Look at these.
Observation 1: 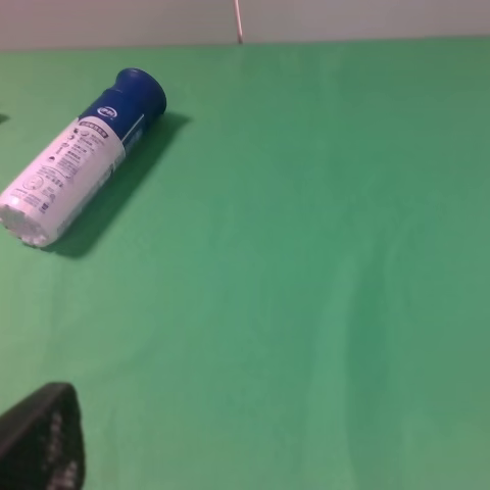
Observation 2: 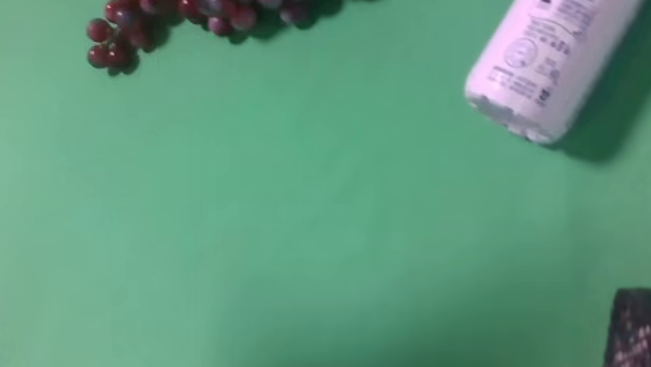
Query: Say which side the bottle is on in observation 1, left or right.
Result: left
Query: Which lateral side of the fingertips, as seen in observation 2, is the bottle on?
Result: right
